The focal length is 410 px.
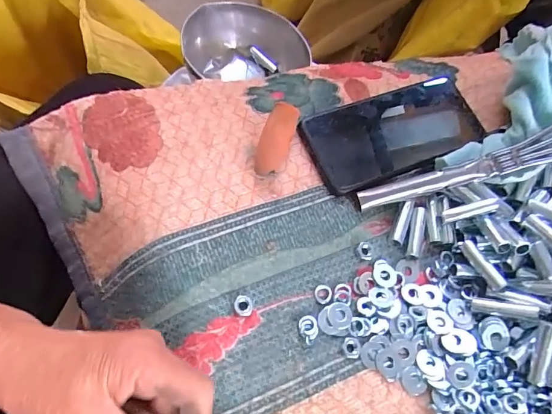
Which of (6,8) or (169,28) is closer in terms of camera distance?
(6,8)

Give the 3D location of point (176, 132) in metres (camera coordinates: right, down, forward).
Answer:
(-0.083, -0.062, 0.342)

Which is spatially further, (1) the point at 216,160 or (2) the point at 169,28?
(2) the point at 169,28

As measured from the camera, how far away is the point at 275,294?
0.977 feet

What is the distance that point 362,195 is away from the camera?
0.327 metres

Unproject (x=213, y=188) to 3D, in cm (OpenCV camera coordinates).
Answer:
(-4.9, -1.5, 32.1)

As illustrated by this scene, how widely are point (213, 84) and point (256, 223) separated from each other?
0.162 m

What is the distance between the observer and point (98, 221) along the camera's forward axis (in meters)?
0.326

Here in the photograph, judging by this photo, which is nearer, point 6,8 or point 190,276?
point 190,276

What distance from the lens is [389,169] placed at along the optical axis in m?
0.342

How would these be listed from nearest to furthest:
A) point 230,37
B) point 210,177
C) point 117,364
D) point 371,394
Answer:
point 117,364 → point 371,394 → point 210,177 → point 230,37

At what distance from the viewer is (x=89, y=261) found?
329mm

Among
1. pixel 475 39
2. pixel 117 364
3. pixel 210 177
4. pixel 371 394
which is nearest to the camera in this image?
pixel 117 364

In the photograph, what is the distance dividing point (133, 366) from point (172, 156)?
168mm

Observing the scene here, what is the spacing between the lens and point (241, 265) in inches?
11.86

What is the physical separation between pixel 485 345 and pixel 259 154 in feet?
0.725

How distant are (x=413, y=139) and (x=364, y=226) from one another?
0.092m

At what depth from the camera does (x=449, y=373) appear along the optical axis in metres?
0.284

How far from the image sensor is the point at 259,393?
265 mm

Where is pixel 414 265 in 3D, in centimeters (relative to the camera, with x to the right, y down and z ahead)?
(11.0, 4.7, 32.5)

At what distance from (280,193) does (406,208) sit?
103 millimetres

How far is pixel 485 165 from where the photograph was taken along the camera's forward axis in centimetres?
32.7

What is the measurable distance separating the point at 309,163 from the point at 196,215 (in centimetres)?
10.4
